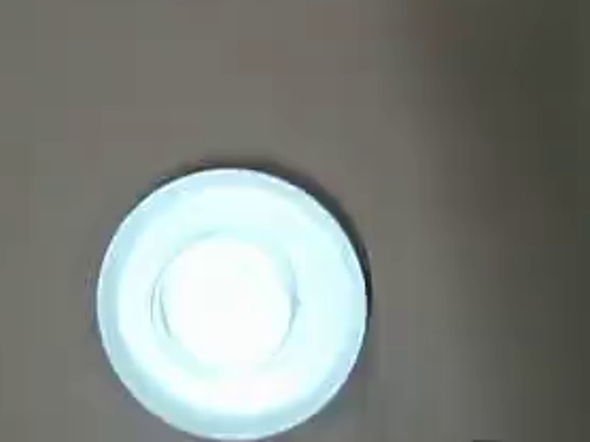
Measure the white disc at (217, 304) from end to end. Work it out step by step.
Actual span ≈ 18.9 cm
Opposite edges: (98, 304), (368, 304)
Span in the image = 368 - 98 = 270 px
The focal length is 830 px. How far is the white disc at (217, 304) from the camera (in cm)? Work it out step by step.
Depth = focal length × actual span / span in the image = 830 × 18.9 / 270 = 58.1 cm
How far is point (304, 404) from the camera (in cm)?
56.9
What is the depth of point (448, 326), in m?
0.568
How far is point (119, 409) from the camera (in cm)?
59.5
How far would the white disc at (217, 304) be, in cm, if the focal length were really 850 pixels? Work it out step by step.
Depth = focal length × actual span / span in the image = 850 × 18.9 / 270 = 59.5 cm
